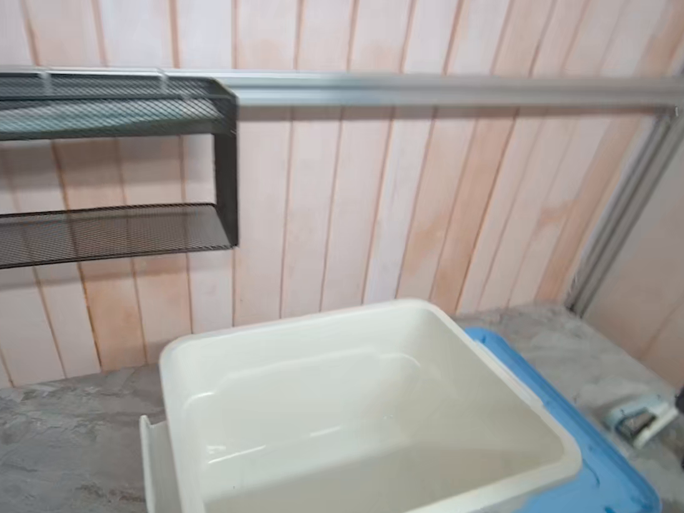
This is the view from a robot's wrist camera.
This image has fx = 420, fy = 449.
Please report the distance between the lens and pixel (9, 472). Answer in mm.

Approximately 411 mm

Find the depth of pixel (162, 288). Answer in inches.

Approximately 21.9 in

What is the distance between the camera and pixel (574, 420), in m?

Approximately 0.639 m

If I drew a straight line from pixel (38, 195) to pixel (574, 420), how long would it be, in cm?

Approximately 75.8 cm

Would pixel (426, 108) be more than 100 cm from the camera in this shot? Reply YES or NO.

NO

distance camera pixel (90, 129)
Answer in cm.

Approximately 32.7 cm

